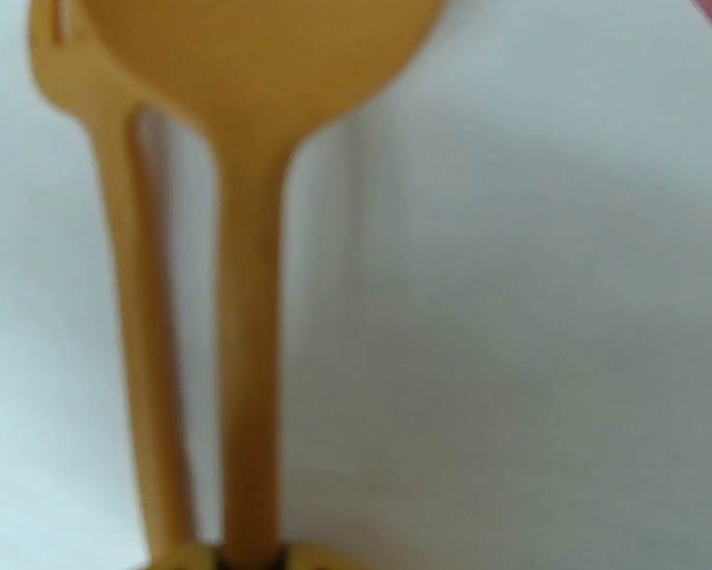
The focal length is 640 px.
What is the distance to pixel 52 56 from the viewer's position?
0.08 meters

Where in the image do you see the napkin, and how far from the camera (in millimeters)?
(535, 342), 81 millimeters

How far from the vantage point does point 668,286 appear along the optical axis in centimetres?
7.5

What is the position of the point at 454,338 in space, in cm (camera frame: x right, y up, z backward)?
(1.3, -0.7, -8.4)

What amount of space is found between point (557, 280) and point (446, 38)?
34 millimetres

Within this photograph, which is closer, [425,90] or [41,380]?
[425,90]

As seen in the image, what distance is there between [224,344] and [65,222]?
44 mm

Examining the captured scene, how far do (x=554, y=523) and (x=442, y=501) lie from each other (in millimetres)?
18

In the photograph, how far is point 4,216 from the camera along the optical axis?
10.1cm

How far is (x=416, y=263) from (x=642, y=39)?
44 millimetres

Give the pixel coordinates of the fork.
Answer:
(142, 342)

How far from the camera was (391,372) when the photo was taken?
0.287ft

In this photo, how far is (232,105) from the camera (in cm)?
6.6

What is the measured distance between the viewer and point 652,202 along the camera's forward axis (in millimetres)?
74

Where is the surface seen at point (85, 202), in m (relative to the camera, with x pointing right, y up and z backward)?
(-0.044, 0.013, -0.095)

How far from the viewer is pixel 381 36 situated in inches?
2.61

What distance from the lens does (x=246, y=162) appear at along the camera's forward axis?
0.07m
